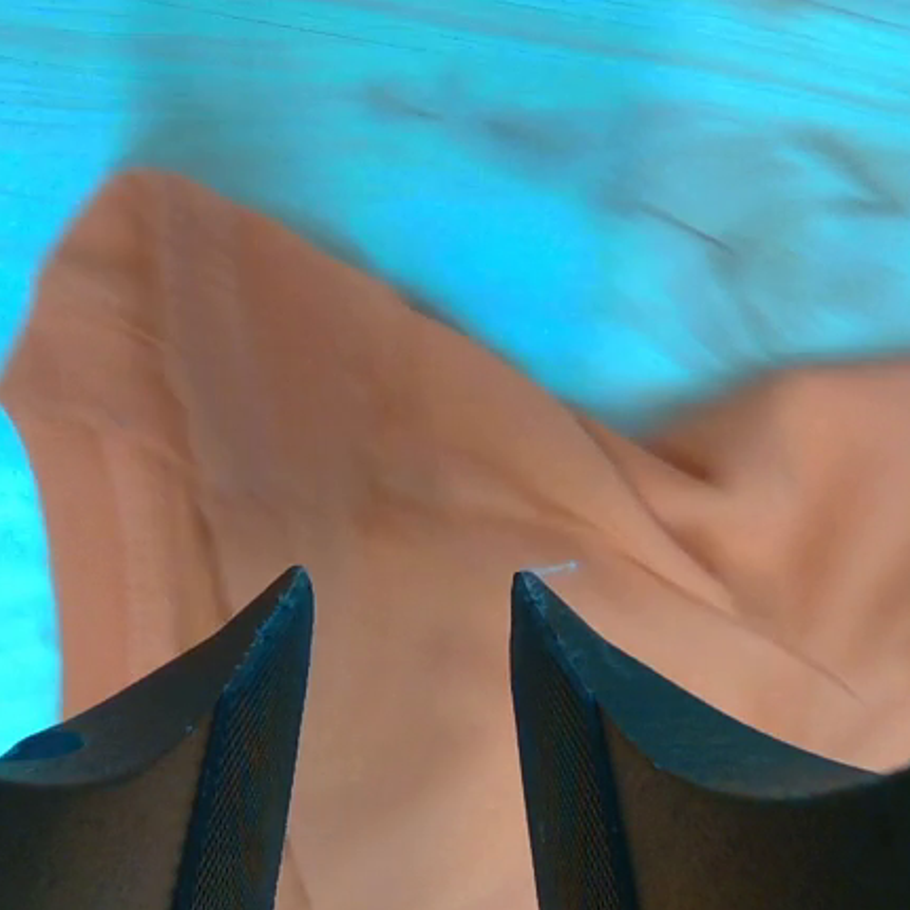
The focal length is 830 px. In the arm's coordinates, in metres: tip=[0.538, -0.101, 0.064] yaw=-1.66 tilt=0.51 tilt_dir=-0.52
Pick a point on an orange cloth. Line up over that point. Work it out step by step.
Orange cloth: at (835, 554)
Going straight down, the gripper lands at: (362, 483)
Gap right in the picture ≈ 0.136 m
Gap up in the picture ≈ -0.033 m
Picture right, in the arm's axes = (cos(yaw), sin(yaw)) = (cos(-1.66), sin(-1.66)) = (-0.089, -0.996)
Picture up, in the arm's axes = (-sin(yaw), cos(yaw)) = (0.996, -0.089)
Move = gap right × picture right + gap up × picture up = 0.136 × (-0.089, -0.996) + (-0.033) × (0.996, -0.089) = (-0.045, -0.133) m
New position = tip + move = (0.538, -0.101) + (-0.045, -0.133) = (0.493, -0.234) m
Length of the move = √((-0.045)² + (-0.133)²) = 0.140 m
Lined up before moving (within 0.02 m)? 0.140 ≥ 0.02, so no
